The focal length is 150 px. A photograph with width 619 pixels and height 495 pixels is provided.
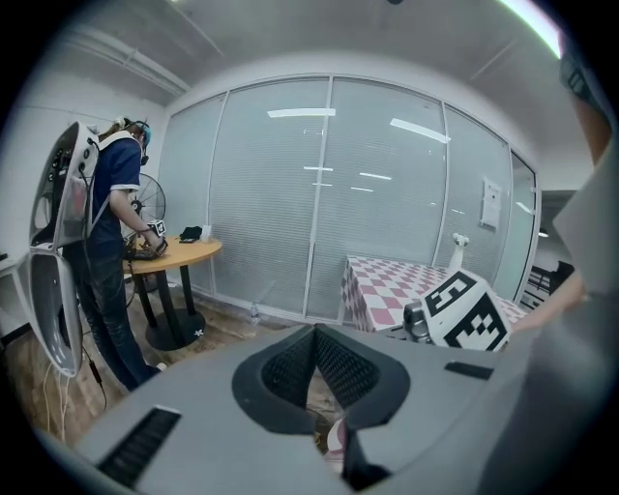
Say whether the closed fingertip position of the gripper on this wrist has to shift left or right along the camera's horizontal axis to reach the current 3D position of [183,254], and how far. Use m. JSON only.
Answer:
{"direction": "left", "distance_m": 0.753}

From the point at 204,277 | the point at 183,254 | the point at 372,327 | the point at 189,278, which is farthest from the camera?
the point at 204,277

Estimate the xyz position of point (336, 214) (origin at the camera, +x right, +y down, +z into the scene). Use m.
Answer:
(0.192, -0.279, 1.117)

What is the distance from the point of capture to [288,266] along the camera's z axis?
49.62 inches

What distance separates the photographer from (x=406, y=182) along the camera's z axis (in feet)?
3.220

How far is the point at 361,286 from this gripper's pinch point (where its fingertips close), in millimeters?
525

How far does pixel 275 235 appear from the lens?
1.219m

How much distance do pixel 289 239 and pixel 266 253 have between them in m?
0.258

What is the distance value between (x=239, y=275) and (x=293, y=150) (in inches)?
49.15

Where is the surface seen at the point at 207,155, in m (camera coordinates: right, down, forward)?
(-1.062, -0.967, 1.147)

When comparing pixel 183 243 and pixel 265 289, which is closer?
pixel 183 243

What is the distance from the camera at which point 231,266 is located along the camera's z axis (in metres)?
1.354

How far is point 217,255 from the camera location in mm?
1356

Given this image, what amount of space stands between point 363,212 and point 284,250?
717mm

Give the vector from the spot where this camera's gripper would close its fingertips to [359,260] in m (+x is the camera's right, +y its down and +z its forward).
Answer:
(0.327, 0.024, 0.885)

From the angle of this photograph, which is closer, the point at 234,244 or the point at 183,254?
the point at 183,254

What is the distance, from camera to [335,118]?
947 millimetres

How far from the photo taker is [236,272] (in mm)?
1358

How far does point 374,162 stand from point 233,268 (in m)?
1.583

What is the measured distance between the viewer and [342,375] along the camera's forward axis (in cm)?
6.7

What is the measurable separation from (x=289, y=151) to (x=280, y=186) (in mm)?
304

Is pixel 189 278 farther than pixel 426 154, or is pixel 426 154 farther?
pixel 189 278

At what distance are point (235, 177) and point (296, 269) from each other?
1.006m

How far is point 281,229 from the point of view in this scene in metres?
1.201

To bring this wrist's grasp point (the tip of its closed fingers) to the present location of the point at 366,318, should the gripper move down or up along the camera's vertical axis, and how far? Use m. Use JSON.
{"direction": "down", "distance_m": 0.164}

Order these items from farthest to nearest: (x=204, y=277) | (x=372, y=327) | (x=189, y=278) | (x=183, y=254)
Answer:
(x=204, y=277), (x=189, y=278), (x=183, y=254), (x=372, y=327)

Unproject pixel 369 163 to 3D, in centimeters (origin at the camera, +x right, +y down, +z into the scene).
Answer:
(45.4, -67.0, 99.8)
